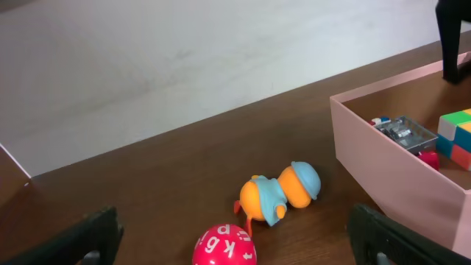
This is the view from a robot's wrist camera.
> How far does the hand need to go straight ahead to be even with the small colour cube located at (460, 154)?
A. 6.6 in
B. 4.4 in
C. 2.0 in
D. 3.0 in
A
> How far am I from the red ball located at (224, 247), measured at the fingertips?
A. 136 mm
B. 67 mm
A
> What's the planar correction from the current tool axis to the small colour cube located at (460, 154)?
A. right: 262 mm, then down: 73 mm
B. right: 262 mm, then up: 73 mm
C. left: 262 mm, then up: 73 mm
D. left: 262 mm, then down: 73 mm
A
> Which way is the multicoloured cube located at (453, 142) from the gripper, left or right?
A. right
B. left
A
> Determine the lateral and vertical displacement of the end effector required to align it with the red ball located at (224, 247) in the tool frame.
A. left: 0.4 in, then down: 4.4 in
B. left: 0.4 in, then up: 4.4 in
A
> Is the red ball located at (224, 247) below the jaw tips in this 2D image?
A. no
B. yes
B
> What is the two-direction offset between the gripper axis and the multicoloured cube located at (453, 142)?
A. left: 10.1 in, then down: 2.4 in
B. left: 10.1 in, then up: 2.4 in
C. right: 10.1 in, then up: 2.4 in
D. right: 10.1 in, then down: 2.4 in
D
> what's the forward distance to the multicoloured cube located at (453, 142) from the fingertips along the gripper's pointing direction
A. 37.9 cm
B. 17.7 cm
B
